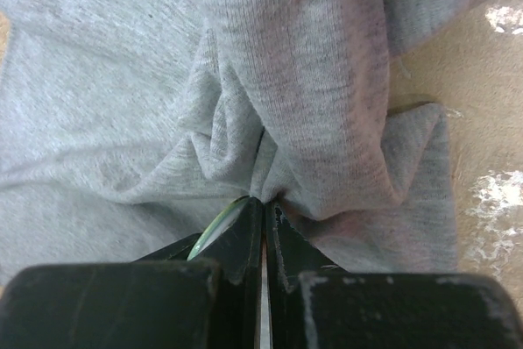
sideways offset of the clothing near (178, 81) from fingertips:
4.1cm to the left
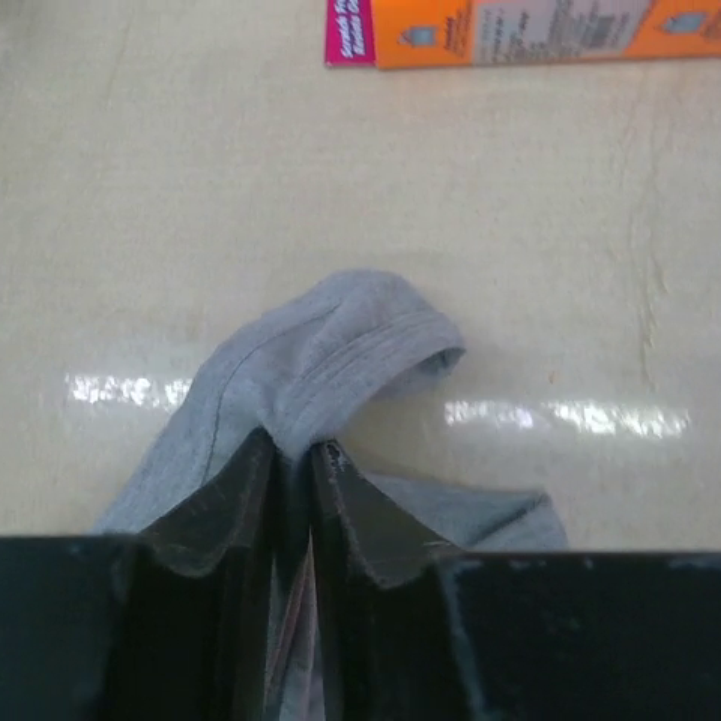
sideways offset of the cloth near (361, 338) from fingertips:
1.8cm to the right
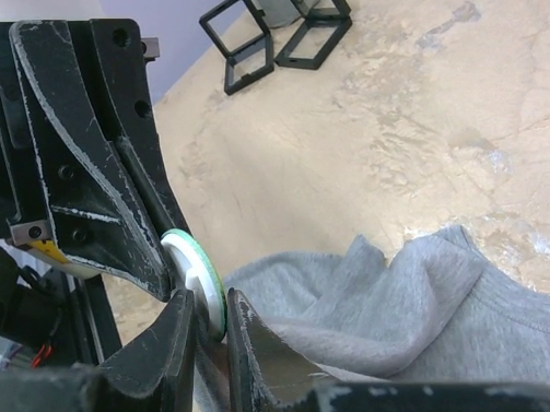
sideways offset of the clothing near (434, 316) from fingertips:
13.7cm to the right
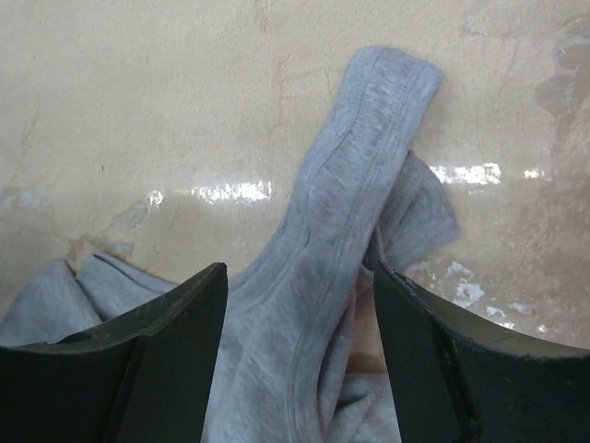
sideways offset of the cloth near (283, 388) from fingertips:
0.7cm to the left
